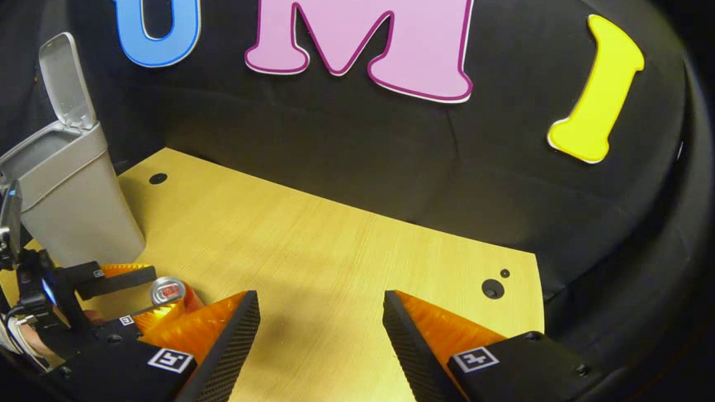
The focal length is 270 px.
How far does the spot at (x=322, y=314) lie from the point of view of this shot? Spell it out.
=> fifteen inches
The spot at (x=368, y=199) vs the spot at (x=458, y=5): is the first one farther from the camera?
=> yes
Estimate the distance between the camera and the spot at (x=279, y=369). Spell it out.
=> twelve inches
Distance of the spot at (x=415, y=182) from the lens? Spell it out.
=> nineteen inches
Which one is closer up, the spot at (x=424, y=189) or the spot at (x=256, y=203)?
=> the spot at (x=424, y=189)
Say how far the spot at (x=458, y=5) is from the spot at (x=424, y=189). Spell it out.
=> fourteen inches
